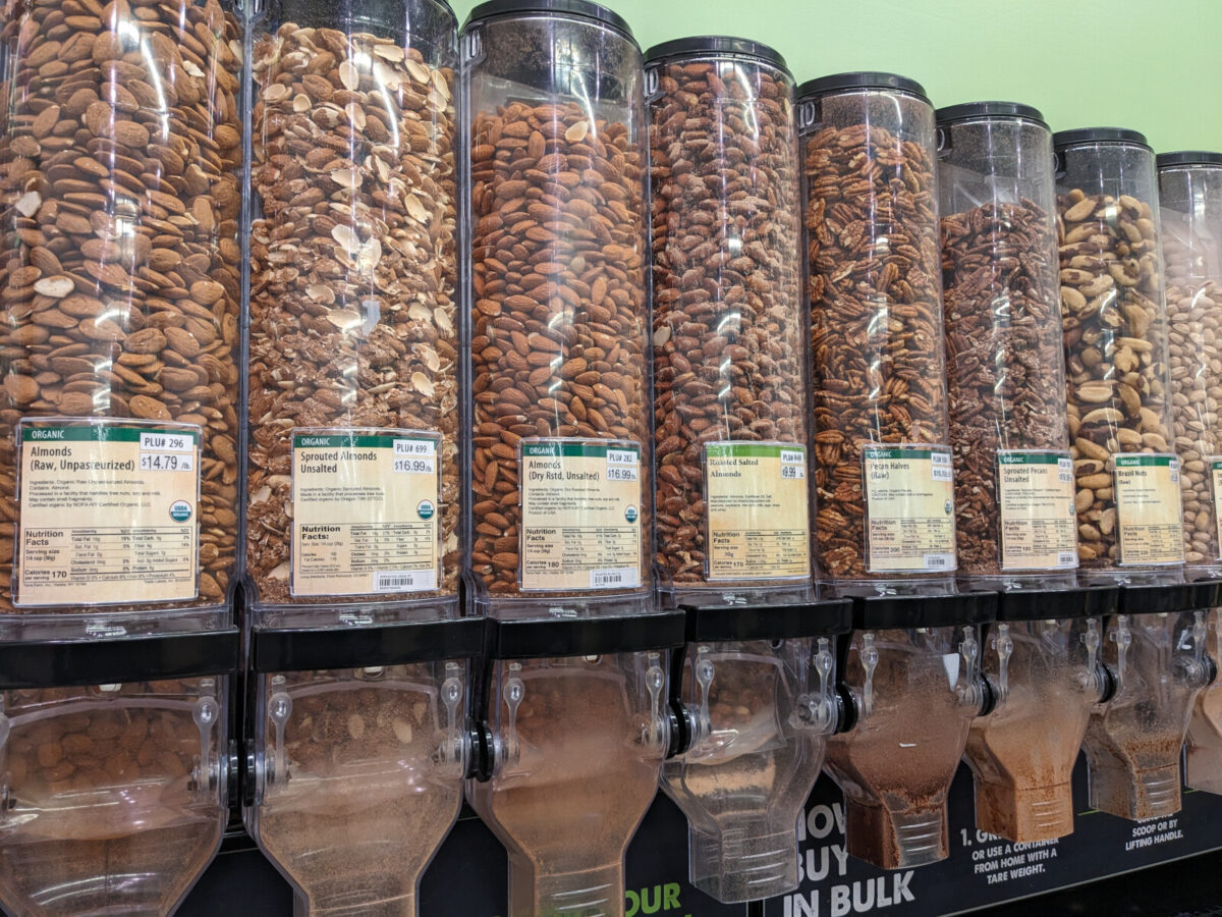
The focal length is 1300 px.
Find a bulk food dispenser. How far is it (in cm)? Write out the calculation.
Position in the image: (737, 457)
Edges: (713, 36), (756, 898)
Size in the image = √((756 - 713)² + (898 - 36)²) = 863 px
Actual size ≈ 79.1 cm
Depth = focal length × actual size / size in the image = 1300 × 79.1 / 863 = 119.2 cm
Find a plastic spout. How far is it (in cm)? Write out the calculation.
Position in the image: (1148, 714)
Edges: (1123, 817), (1169, 613)
Size in the image = √((1169 - 1123)² + (817 - 613)²) = 209 px
Actual size ≈ 23.3 cm
Depth = focal length × actual size / size in the image = 1300 × 23.3 / 209 = 144.9 cm
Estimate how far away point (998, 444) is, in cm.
134.9
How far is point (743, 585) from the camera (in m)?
1.153
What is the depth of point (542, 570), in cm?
106.5
